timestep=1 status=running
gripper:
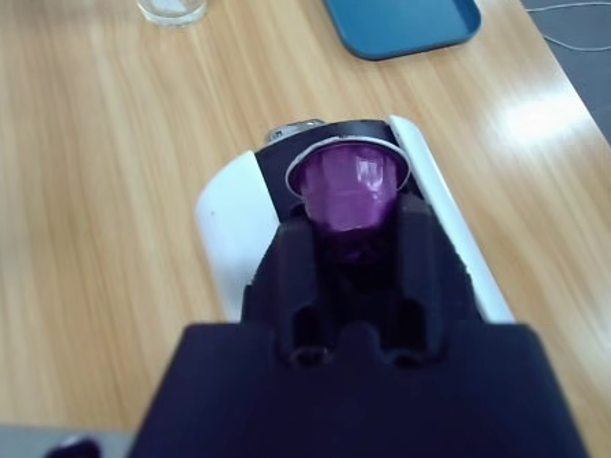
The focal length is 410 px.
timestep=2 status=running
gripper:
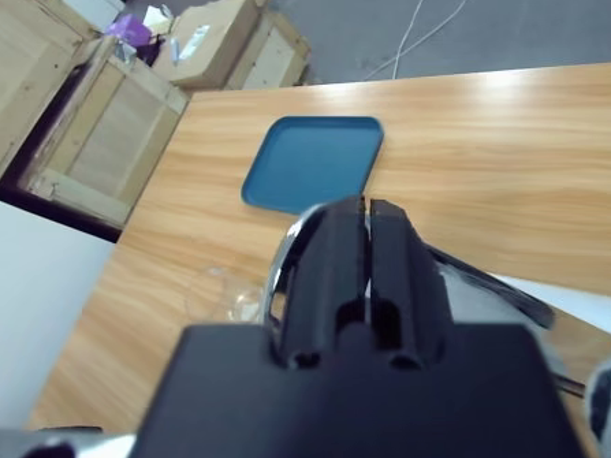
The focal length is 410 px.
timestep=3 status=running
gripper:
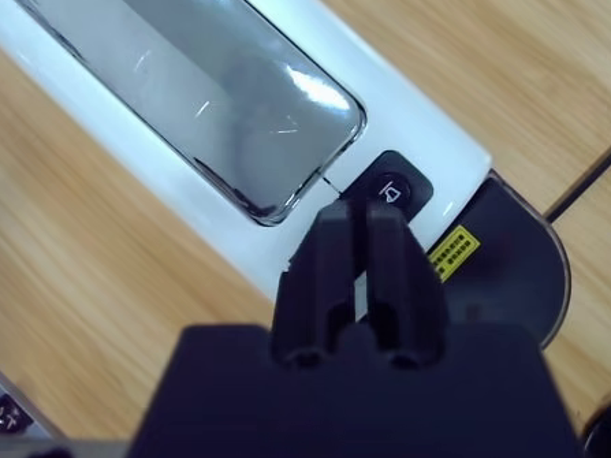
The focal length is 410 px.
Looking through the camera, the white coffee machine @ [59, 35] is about six inches away.
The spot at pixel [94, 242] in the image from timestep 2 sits thirty-nine inches from the camera.
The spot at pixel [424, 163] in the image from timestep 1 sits six inches from the camera.
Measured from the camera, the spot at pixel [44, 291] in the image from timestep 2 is thirty-seven inches away.
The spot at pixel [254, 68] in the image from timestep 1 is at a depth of sixteen inches.
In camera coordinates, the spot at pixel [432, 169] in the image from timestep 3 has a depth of five inches.
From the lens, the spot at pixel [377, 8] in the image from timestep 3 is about thirteen inches away.
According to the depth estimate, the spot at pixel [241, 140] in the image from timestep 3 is five inches from the camera.
